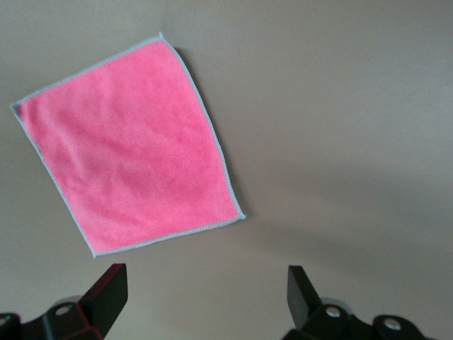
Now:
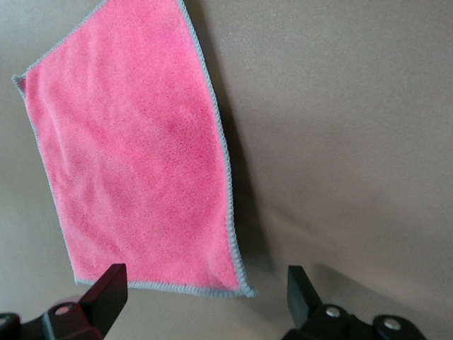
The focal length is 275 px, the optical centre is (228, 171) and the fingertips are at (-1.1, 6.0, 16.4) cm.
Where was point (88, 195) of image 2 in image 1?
[107, 190]
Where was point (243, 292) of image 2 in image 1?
[239, 218]
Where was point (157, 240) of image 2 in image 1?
[171, 208]
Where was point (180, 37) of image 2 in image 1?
[182, 87]
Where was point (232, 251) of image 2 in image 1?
[233, 199]
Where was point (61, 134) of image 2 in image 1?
[78, 149]
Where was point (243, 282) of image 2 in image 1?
[240, 212]
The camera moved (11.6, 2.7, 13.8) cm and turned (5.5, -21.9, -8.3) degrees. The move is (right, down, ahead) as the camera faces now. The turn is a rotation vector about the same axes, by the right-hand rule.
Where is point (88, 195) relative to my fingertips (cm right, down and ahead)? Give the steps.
Same point in image 1: (107, 190)
Lens distortion: small
Without the rotation = (107, 190) rotated by (-5.5, 21.9, 8.3) degrees = (215, 205)
Parallax in x = 215 − 88 = 127 px
Pixels from centre = 215 − 228 = -13 px
Depth = (focal length × move right − pixels from centre × move ahead) ÷ parallax = (275 × 11.6 − (-13) × 13.8) ÷ 127 = (3190 − (-179.4)) ÷ 127 = 3369.4 ÷ 127 = 26.5 cm
Right of the camera = (x − centre x) × depth ÷ focal length = (88 − 228) × 26.5 ÷ 275 = -13.5 cm
Down from the camera = (y − centre y) × depth ÷ focal length = (195 − 171) × 26.5 ÷ 275 = 2.3 cm
Offset = (right, down, depth) − fingertips = (-13.5, 2.3, 26.5) − (-1.1, 6.0, 16.4) = (-12.4, -3.7, 10.1) cm
Would closing now pinch that exact spot? no
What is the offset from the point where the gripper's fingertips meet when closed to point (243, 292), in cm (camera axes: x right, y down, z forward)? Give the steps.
Same point in image 1: (239, 218)
Lens distortion: small
Without the rotation = (239, 218) rotated by (-5.5, 21.9, 8.3) degrees = (343, 261)
Parallax in x = 343 − 243 = 100 px
Pixels from centre = 343 − 228 = 115 px
Depth = (focal length × move right − pixels from centre × move ahead) ÷ parallax = (275 × 11.6 − 115 × 13.8) ÷ 100 = (3190 − 1587) ÷ 100 = 1603 ÷ 100 = 16.0 cm
Right of the camera = (x − centre x) × depth ÷ focal length = (243 − 228) × 16.0 ÷ 275 = 0.9 cm
Down from the camera = (y − centre y) × depth ÷ focal length = (292 − 171) × 16.0 ÷ 275 = 7.0 cm
Offset = (right, down, depth) − fingertips = (0.9, 7.0, 16.0) − (-1.1, 6.0, 16.4) = (2.0, 1.0, -0.4) cm
Would closing now pinch that exact spot? maybe
